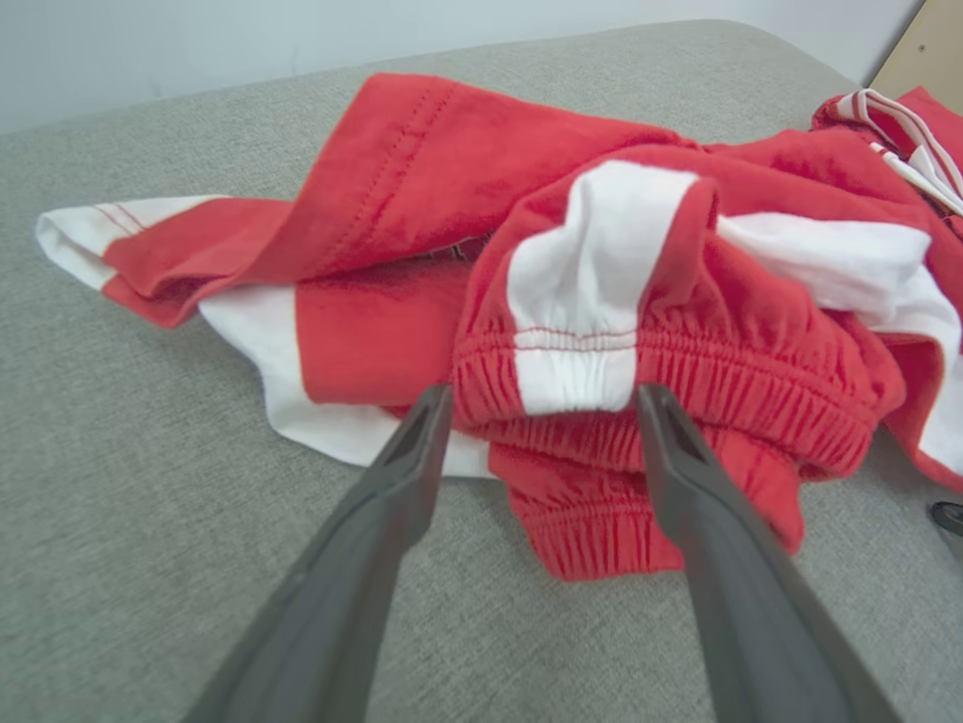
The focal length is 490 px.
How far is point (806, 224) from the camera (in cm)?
10.9
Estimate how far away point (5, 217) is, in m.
0.165
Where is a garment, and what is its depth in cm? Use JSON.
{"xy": [529, 254], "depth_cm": 9.0}
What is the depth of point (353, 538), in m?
0.066
